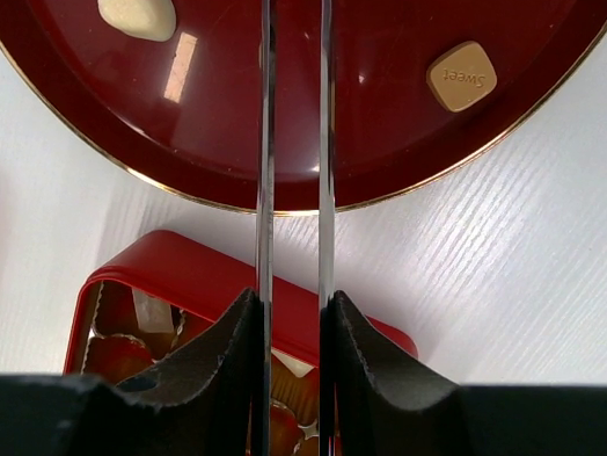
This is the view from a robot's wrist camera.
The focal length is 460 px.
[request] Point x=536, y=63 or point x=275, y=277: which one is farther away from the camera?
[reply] Point x=275, y=277 is deeper.
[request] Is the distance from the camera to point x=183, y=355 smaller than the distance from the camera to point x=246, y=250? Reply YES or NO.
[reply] YES
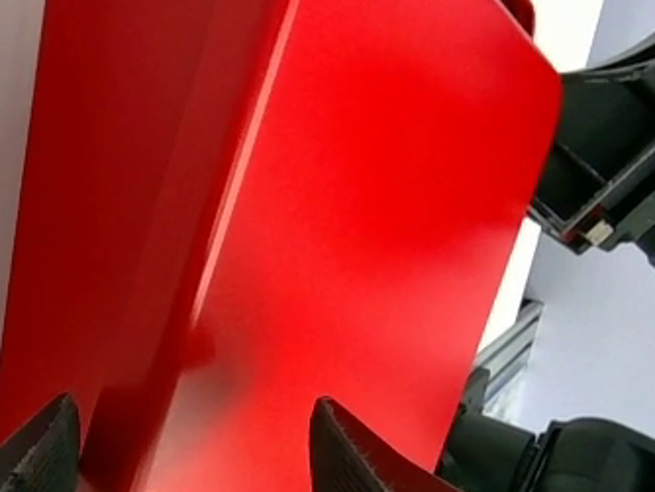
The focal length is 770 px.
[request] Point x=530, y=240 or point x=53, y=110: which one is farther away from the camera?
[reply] Point x=530, y=240 is deeper.
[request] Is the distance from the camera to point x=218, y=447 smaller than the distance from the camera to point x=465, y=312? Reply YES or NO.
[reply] YES
